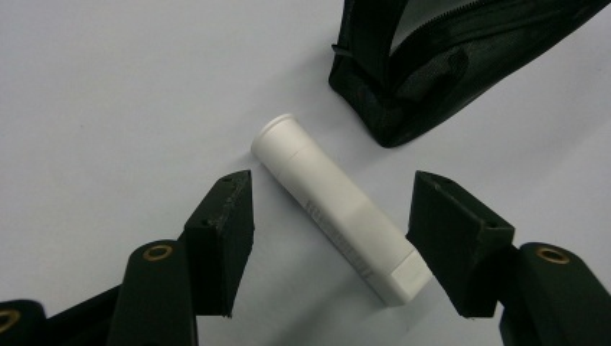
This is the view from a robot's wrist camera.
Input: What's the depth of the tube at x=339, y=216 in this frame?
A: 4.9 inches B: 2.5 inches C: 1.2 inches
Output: A
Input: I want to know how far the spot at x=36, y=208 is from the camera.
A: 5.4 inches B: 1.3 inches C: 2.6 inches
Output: A
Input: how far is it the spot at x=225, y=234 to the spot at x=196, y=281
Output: 0.5 inches
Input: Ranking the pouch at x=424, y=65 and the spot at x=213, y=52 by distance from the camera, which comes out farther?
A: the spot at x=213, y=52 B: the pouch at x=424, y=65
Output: A
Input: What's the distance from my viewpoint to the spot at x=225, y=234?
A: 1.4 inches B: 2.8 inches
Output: B
